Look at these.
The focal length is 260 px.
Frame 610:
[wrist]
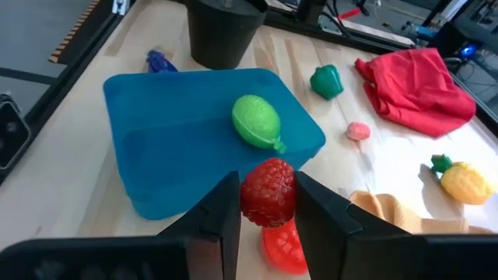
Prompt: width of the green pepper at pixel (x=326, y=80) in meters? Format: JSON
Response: {"value_m": 0.048}

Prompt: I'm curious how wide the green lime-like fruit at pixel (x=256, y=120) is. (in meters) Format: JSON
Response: {"value_m": 0.050}

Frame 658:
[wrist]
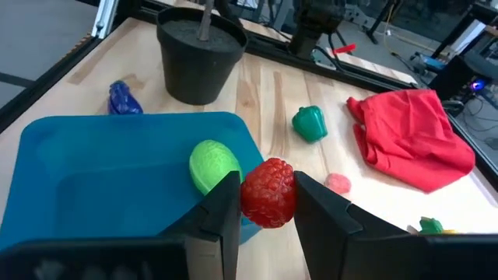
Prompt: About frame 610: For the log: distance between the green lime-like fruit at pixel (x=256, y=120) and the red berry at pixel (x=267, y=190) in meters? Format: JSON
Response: {"value_m": 0.185}

